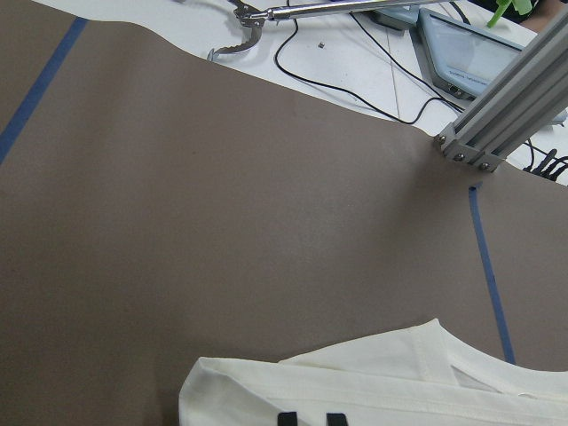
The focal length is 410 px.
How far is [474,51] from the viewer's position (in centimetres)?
81.6

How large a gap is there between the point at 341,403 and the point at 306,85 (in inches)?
17.98

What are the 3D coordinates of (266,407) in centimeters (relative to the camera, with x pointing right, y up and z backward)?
(-1.0, -10.6, -22.8)

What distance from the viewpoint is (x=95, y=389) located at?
0.218 meters

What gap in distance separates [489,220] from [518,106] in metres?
0.110

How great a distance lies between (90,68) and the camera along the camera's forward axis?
33.4 cm

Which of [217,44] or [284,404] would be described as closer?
[284,404]

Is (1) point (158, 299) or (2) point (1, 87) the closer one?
(1) point (158, 299)

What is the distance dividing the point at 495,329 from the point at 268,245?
201mm

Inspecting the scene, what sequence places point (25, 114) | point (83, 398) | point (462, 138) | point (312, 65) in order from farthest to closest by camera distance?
point (312, 65), point (462, 138), point (25, 114), point (83, 398)

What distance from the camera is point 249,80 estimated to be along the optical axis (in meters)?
0.396

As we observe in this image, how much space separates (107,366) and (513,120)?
0.393 metres

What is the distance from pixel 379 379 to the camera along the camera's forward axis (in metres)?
0.277

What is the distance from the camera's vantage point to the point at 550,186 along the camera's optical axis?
487mm

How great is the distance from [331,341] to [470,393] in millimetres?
111

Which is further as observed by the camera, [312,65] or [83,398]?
[312,65]

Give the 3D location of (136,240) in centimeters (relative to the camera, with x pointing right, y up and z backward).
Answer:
(-9.7, -1.7, -27.0)

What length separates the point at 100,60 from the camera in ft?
1.122

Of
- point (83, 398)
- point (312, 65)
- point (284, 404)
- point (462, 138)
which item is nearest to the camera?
point (83, 398)

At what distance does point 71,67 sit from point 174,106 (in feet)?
0.274

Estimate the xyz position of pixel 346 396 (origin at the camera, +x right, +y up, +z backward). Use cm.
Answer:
(3.9, -11.5, -26.3)

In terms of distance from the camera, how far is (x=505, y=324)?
34.5 centimetres

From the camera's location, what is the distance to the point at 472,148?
419mm
